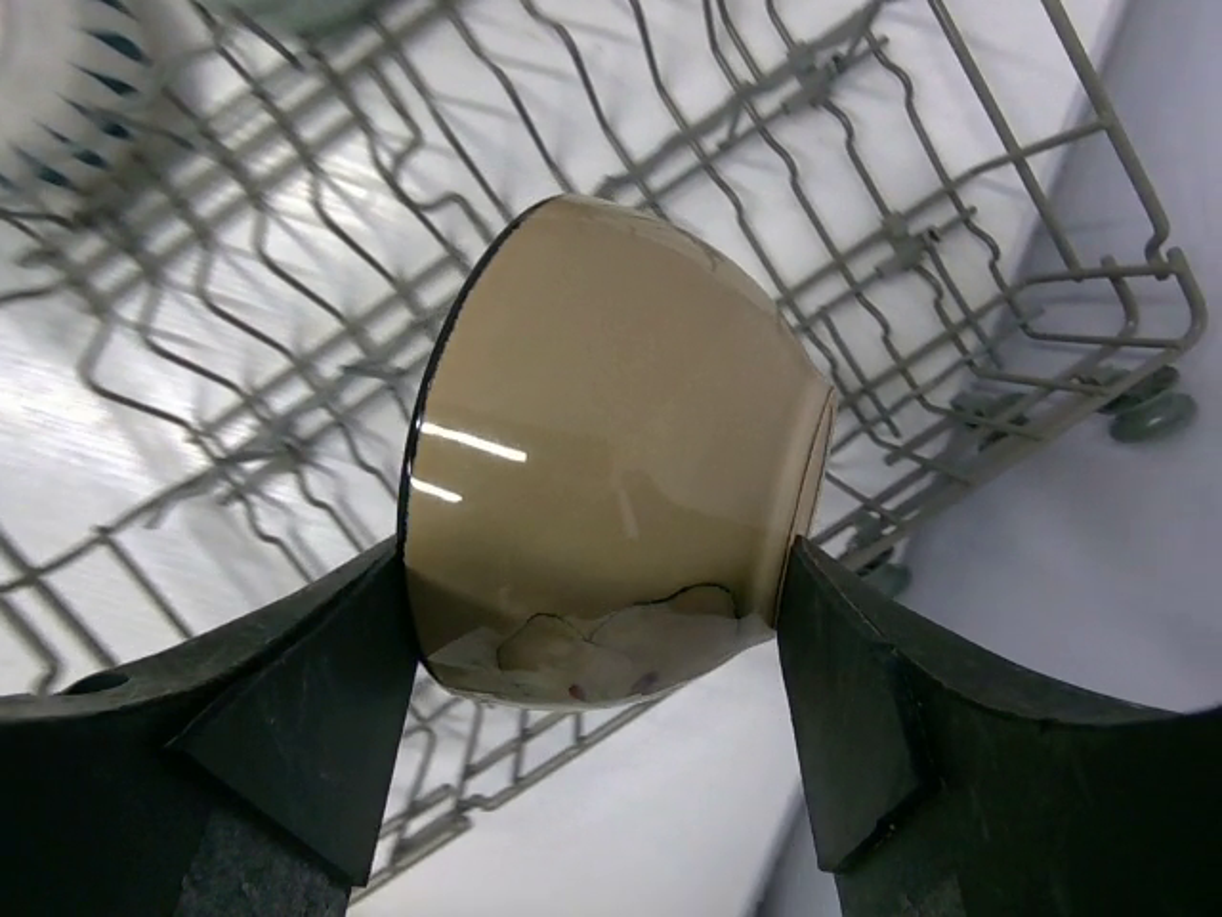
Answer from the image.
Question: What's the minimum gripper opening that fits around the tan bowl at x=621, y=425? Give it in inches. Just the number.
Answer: 2.7

